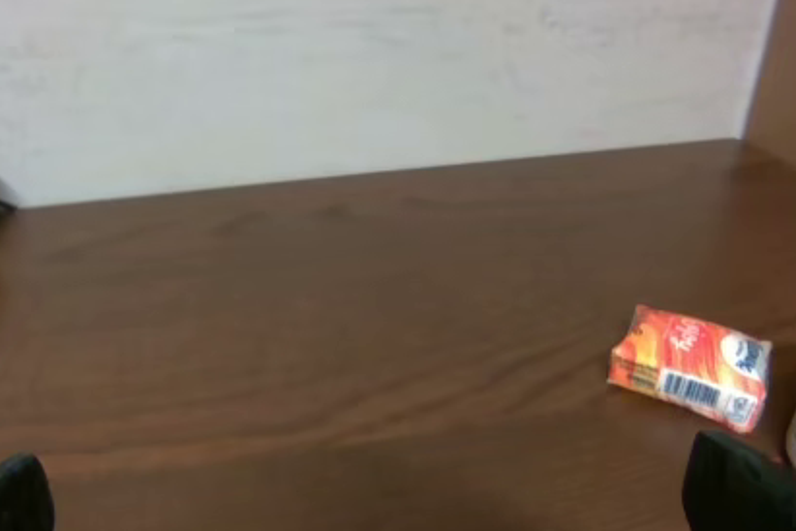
my fingertips and the orange packet, less than 60cm apart? -> yes
